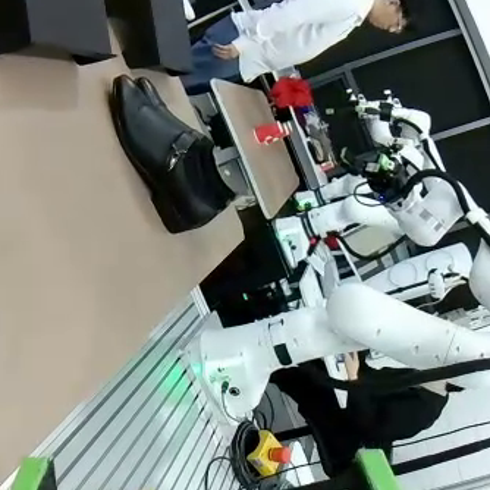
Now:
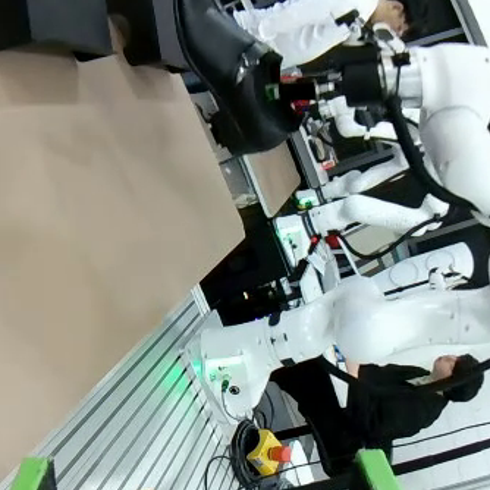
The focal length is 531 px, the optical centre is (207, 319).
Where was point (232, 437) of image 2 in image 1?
[232, 438]
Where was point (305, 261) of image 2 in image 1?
[305, 262]
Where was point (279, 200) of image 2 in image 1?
[278, 201]
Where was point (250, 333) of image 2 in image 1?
[249, 335]
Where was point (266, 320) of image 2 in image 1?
[265, 321]
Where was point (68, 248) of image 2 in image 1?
[68, 251]
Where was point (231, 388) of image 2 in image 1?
[230, 389]
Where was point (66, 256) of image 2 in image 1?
[67, 258]
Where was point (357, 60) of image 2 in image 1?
moved
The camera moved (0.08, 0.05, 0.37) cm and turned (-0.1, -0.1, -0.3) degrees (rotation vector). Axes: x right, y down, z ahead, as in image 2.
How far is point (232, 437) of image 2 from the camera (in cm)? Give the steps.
Same point in image 1: (232, 438)
Lens distortion: small
Corrected for the turn = (232, 438) rotated by (0.1, 0.1, 0.3) degrees = (232, 437)
Shift in x = 232 - 232 = 0 px, too small to triangulate
Estimated depth: about 111.5 cm
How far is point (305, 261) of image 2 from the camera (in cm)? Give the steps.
Same point in image 1: (305, 262)
Lens distortion: small
Corrected for the turn = (305, 262) rotated by (0.1, 0.1, 0.3) degrees = (306, 262)
Shift in x = 306 - 305 = 1 px, too small to triangulate
Estimated depth: about 229.6 cm
